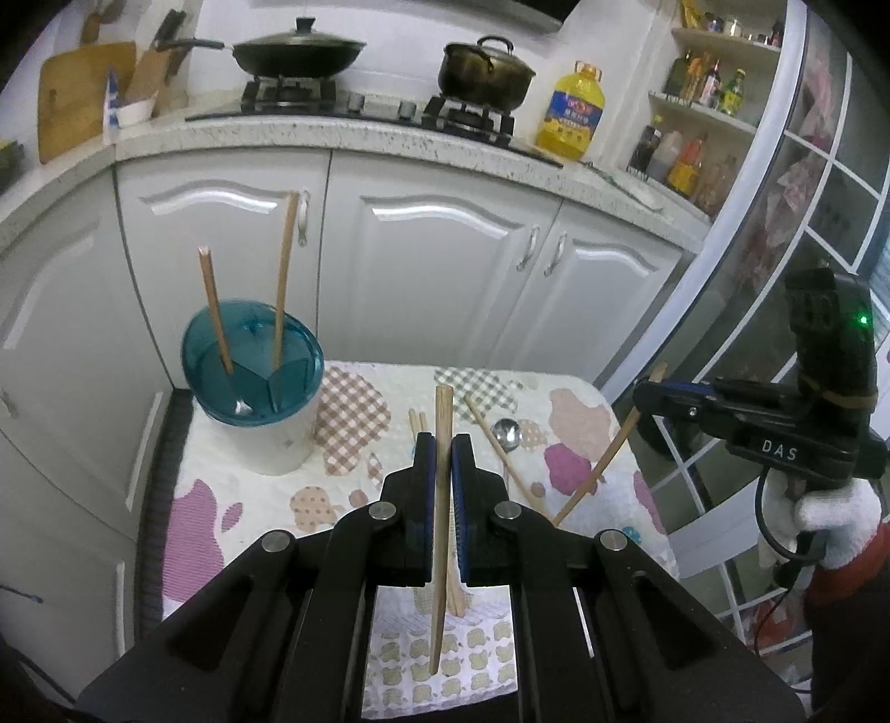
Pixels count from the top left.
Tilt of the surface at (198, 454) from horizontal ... 0°
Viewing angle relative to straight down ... 47°
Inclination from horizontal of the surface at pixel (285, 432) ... 84°
